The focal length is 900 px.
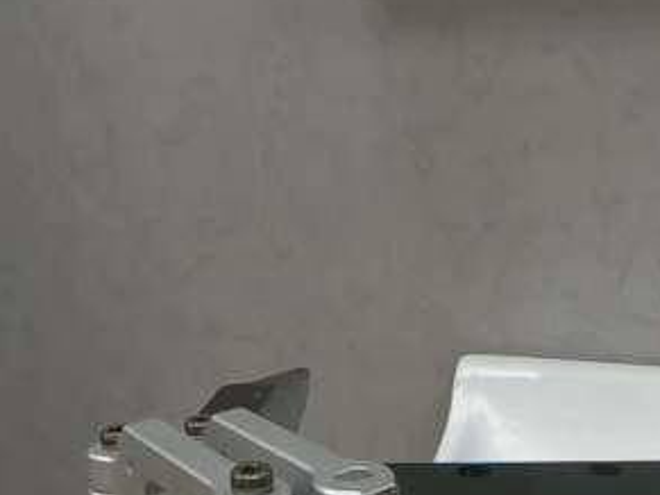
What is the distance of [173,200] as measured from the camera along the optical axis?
2.286 feet

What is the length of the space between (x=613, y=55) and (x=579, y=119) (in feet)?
0.157

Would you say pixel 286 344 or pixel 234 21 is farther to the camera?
pixel 286 344

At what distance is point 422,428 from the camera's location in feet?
2.270

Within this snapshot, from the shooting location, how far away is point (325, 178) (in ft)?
2.126

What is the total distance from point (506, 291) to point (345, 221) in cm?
12.7

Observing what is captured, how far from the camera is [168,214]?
2.302ft

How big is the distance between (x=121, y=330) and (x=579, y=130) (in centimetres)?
40.2

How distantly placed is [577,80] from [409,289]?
7.76 inches

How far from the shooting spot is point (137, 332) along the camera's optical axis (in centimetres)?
74.9

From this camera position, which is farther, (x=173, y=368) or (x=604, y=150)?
(x=173, y=368)

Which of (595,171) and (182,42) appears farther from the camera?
(182,42)

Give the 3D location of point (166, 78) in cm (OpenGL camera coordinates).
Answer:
(-11.6, 12.4, -66.4)

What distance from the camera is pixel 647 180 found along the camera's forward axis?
1.868 feet

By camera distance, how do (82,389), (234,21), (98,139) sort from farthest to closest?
(82,389) → (98,139) → (234,21)

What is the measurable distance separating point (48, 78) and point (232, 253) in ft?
0.621

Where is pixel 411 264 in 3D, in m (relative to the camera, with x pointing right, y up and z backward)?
(0.061, -0.012, -0.648)

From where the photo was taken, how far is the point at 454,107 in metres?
0.597

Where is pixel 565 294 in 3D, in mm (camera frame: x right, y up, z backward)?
(167, -33, -616)

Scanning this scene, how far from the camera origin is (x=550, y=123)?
57.9cm

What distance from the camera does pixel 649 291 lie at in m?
0.595

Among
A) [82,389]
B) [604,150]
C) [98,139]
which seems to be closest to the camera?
[604,150]

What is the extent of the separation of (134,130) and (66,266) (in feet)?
0.440
